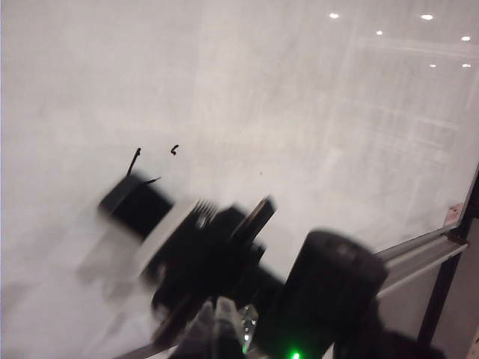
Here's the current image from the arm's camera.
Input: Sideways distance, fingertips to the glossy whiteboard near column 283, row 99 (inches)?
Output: right 2.1 in
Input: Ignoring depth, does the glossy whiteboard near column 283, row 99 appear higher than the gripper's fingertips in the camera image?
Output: yes
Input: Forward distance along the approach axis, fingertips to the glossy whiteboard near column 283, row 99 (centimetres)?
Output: 36.1 cm
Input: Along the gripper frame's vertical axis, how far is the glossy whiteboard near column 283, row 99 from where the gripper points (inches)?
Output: down 1.5 in
